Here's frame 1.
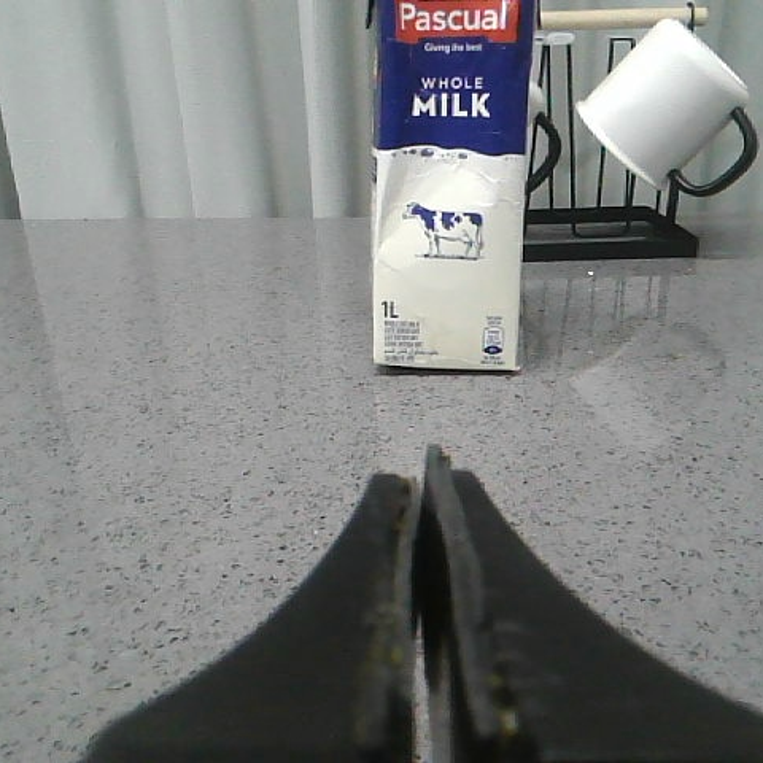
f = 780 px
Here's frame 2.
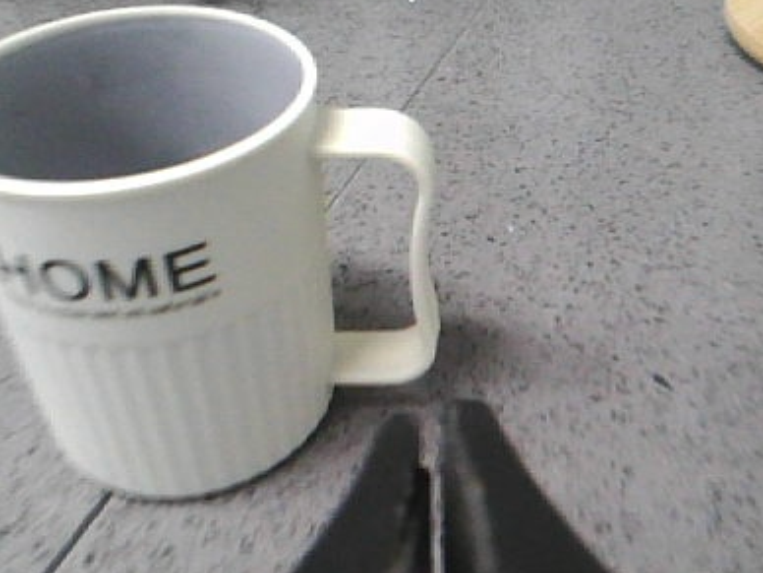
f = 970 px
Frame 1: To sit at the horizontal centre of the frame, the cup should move left.
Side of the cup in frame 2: left.
